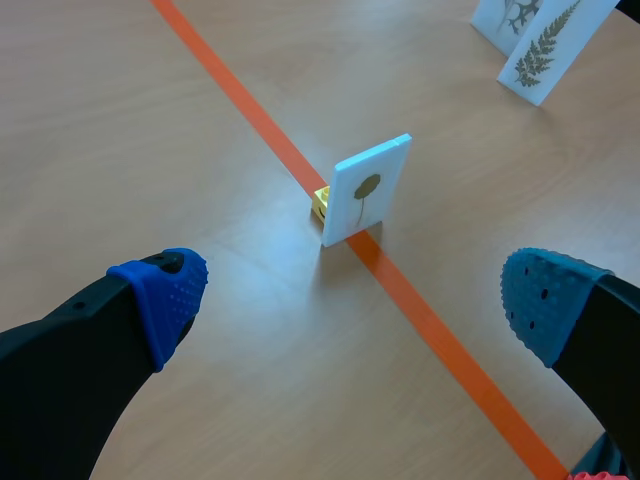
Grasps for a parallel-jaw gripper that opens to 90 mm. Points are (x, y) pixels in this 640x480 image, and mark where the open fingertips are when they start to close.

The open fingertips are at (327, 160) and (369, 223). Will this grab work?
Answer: Yes

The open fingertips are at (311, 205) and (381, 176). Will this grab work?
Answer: No

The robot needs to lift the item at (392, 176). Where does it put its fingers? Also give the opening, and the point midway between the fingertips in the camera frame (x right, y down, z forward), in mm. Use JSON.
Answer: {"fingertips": [[304, 198], [417, 168]], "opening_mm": 84, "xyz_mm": [26, -43, 258]}

